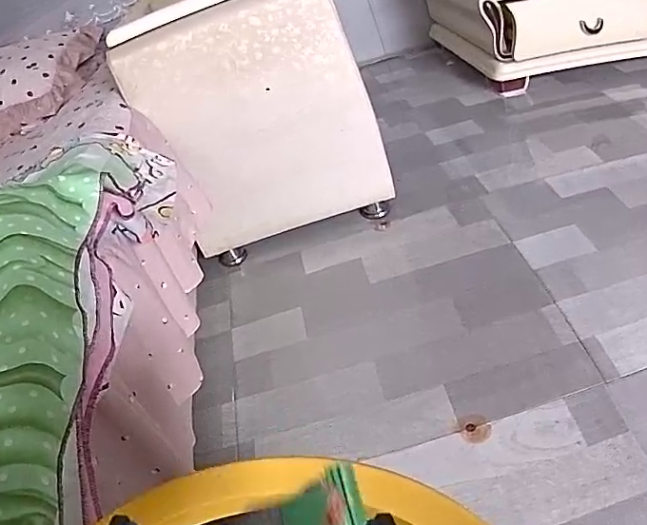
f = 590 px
**Question:** Depth to the spot at [637, 69], please. Give it in meters.
**Answer:** 1.72 metres

**Question:** Compute the norm of the vector from the spot at [637, 69] to the spot at [247, 275]. Give it in meters.
**Answer:** 1.49 metres

**Question:** Is it the case that the spot at [36, 7] lies farther from the camera than the spot at [173, 316]? Return a boolean.
**Answer:** True

